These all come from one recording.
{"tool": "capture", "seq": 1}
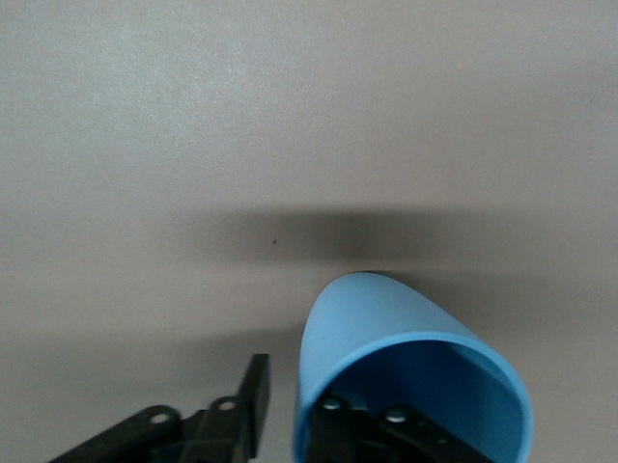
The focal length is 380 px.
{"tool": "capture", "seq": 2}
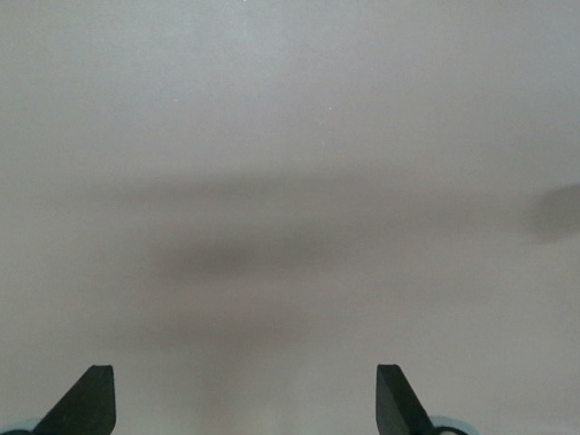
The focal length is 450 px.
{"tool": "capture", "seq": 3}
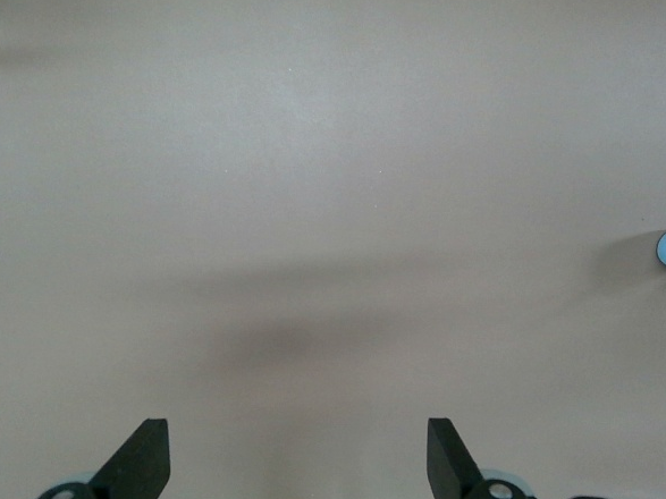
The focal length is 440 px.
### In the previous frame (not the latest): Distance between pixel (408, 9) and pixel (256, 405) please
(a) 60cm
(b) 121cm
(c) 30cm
(a)

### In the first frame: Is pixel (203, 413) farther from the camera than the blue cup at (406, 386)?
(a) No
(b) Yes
(a)

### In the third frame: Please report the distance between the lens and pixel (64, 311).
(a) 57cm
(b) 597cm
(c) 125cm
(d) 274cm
(a)

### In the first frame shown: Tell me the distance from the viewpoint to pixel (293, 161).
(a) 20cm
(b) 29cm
(a)

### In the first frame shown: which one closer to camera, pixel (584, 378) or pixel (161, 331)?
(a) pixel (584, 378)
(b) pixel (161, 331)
(b)

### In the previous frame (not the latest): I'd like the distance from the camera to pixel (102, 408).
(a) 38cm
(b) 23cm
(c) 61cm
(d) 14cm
(d)

